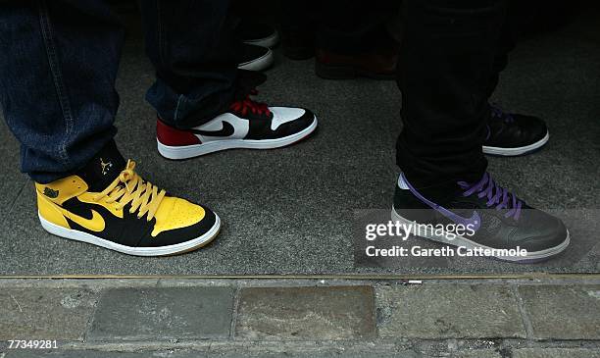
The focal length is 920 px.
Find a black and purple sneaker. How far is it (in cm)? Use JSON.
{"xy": [479, 220], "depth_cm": 143.0}
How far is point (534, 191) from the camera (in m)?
1.552
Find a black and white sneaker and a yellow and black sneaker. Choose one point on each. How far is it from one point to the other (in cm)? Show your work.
Black and white sneaker: at (237, 130), depth ≈ 169.4 cm
Yellow and black sneaker: at (122, 210), depth ≈ 147.4 cm
Difference across the image ≈ 21.9 cm
Depth difference = 169.4 - 147.4 = 22.0 cm
Straight-line distance = √(difference across the image² + depth difference²) = √(21.9² + 22.0²) = 31.0 cm
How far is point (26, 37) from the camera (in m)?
1.315
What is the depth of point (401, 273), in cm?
140.1
